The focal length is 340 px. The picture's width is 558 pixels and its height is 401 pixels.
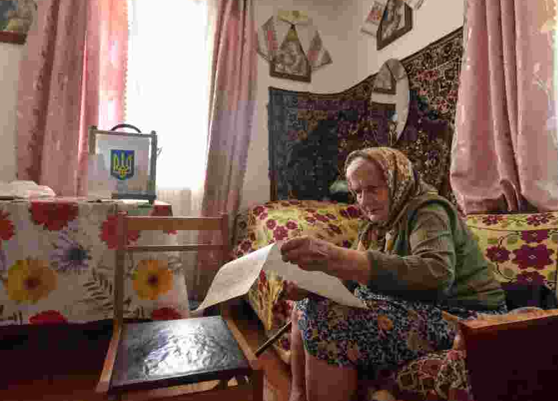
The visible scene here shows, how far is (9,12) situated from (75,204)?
5.27 feet

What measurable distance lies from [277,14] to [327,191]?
4.90 ft

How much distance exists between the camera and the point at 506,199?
4.60 feet

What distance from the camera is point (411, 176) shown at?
1.00 metres

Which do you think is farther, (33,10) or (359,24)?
(359,24)

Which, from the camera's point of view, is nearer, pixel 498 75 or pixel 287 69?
pixel 498 75

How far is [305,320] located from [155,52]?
2.21m

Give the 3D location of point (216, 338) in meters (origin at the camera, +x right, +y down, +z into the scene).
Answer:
(-0.18, 0.39, 0.98)

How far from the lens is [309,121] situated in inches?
110

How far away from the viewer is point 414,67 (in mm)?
2035

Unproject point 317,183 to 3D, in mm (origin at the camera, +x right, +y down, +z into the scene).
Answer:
(312, -145, 2797)

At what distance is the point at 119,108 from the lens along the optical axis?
7.36ft

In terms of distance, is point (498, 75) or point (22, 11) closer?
point (498, 75)

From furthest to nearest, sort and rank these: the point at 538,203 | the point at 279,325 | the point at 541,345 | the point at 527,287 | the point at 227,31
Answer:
the point at 227,31 → the point at 279,325 → the point at 538,203 → the point at 527,287 → the point at 541,345

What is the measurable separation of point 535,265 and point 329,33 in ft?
8.04

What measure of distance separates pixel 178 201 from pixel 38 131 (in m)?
0.95

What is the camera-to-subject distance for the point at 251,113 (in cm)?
261

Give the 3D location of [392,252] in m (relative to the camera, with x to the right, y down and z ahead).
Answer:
(0.32, 0.15, 0.98)

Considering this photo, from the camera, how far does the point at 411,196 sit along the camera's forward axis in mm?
1002

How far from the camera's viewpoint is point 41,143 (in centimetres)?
212

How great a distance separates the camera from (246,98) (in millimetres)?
2561

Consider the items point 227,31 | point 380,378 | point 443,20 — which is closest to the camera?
point 380,378

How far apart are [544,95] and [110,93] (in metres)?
2.32
